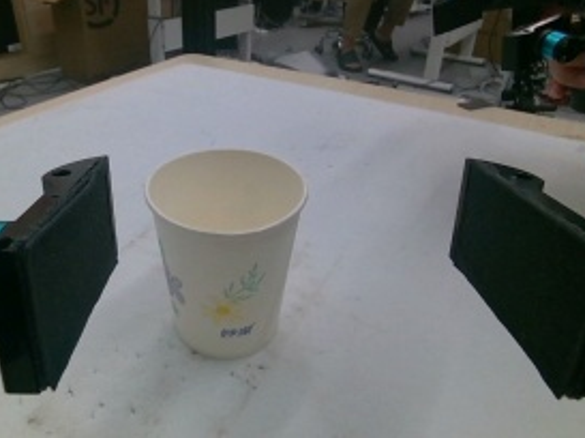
**Question:** the cup, width
(Unit: centimetres)
**Answer:** Around 5.5 centimetres.

**Question:** wondering how long the cup is
(Unit: centimetres)
**Answer:** Around 9.9 centimetres.

**Question:** Compute the depth of the cup in camera coordinates. (Unit: centimetres)
**Answer:** Around 17.7 centimetres.

